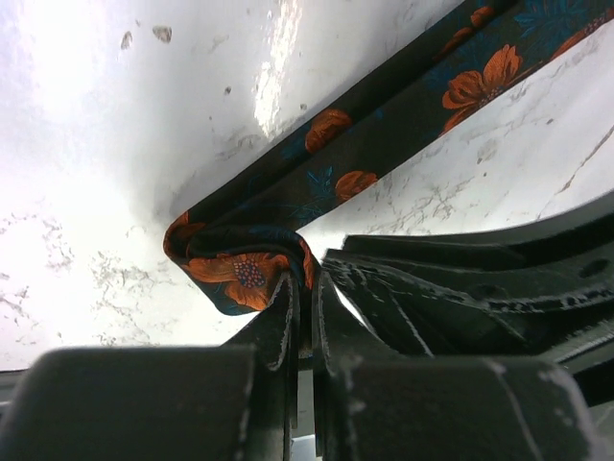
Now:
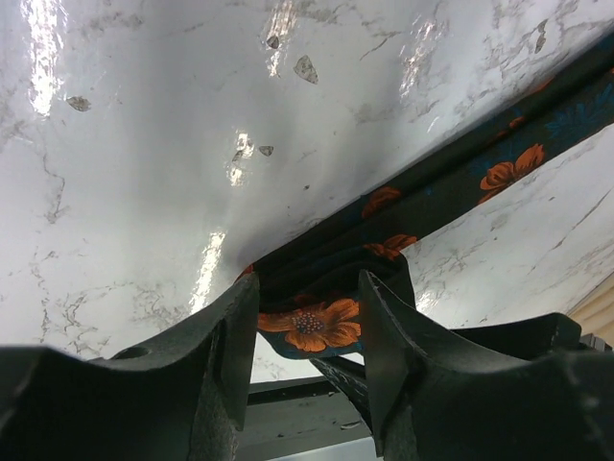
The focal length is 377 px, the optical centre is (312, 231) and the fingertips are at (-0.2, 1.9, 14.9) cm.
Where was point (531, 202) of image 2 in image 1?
[525, 124]
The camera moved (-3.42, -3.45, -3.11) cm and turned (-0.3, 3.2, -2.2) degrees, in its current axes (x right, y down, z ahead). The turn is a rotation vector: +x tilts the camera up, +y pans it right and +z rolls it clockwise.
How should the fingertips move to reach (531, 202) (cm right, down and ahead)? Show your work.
In image 1: (525, 124)
Lens distortion: small
With the camera's turn undone = (525, 124) rotated by (0.3, -3.2, 2.2) degrees = (502, 133)
Shift in y = 133 - 202 = -69 px
Pixels from centre = 133 - 231 = -98 px
Depth = (focal length · move down - pixels from centre · move ahead) / shift = (377 · (-3.45) - (-98) · (-3.11)) / (-69) = (-1300.65 - 304.78) / (-69) = -1605.43 / (-69) = 23.3 cm
Right of the camera = (x - centre x) · depth / focal length = (531 - 312) · 23.3 / 377 = 13.5 cm
Down from the camera = (y - centre y) · depth / focal length = (202 - 231) · 23.3 / 377 = -1.8 cm
Offset = (right, down, depth) - fingertips = (13.5, -1.8, 23.3) - (-0.2, 1.9, 14.9) = (13.7, -3.7, 8.4) cm
If I closed now, would that point be between the fingertips? no
